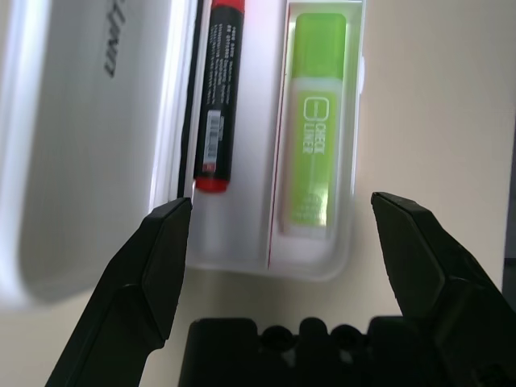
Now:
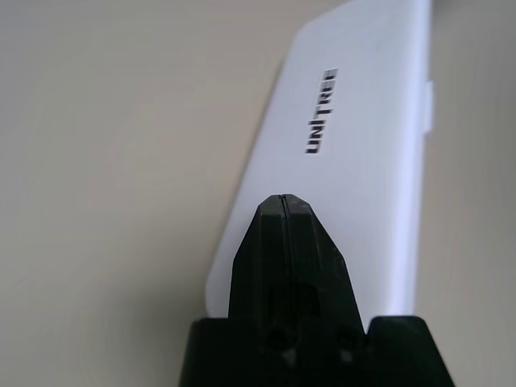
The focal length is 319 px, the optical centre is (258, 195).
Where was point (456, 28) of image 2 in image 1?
out of view
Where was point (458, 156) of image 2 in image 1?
[422, 20]
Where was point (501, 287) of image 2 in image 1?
[460, 172]
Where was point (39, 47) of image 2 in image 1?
out of view
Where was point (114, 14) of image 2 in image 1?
out of view
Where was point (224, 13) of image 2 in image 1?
out of view
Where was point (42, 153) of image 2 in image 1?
out of view
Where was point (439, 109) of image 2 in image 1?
out of view
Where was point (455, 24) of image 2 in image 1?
out of view
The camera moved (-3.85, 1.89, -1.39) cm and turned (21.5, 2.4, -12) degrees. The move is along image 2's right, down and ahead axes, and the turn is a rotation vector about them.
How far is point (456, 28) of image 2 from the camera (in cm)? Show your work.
Same point in image 1: out of view, so can't triangulate
Estimated depth ≈ 26.5 cm
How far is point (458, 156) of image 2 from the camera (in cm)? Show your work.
Same point in image 1: (422, 20)
Lens distortion: small
Without the rotation = (422, 20) rotated by (-21.5, -2.4, 12) degrees = (407, 186)
Disparity in x = 407 − 458 = -51 px
Pixels from centre = 407 − 258 = 149 px
Depth = (focal length × move right − pixels from centre × move ahead) ÷ disparity = (319 × (-3.85) − 149 × (-1.39)) ÷ (-51) = (-1228.15 − (-207.11)) ÷ (-51) = -1021.04 ÷ (-51) = 20.0 cm
